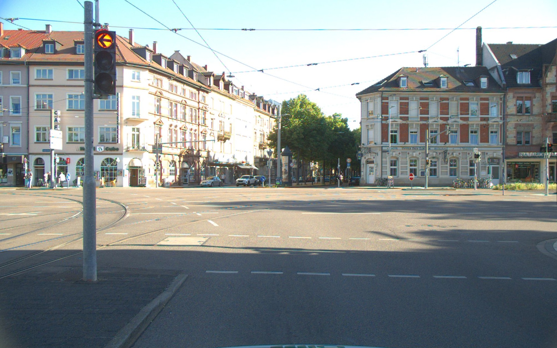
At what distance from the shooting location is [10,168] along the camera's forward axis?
5696 cm

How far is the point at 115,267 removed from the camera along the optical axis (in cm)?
694

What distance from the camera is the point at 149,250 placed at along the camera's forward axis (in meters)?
8.40

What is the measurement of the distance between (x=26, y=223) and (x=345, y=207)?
11548mm

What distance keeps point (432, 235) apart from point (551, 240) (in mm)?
2660

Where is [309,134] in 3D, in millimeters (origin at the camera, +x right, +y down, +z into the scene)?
(3926, -5218, 68987)

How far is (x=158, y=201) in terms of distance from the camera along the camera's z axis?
22.5m

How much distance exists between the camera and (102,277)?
6428mm

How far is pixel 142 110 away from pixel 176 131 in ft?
29.5

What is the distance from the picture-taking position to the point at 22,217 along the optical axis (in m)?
14.9

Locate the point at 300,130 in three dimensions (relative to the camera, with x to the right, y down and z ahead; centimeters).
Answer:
(253, -546, 6620)

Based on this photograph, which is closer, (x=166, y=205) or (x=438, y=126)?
(x=166, y=205)

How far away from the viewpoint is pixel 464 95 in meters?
58.2

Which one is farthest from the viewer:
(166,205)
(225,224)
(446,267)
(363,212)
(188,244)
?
(166,205)

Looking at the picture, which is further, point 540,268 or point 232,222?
point 232,222

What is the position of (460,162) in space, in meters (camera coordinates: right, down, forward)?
(22.02, -1.02, 58.01)

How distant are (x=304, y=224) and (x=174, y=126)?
55834mm

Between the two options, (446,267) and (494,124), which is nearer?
(446,267)

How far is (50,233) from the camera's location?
1098 cm

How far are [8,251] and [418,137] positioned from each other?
54434 mm

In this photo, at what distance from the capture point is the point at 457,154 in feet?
190

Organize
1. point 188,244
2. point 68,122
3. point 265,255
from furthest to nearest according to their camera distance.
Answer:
point 68,122, point 188,244, point 265,255

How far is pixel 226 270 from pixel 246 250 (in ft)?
5.56
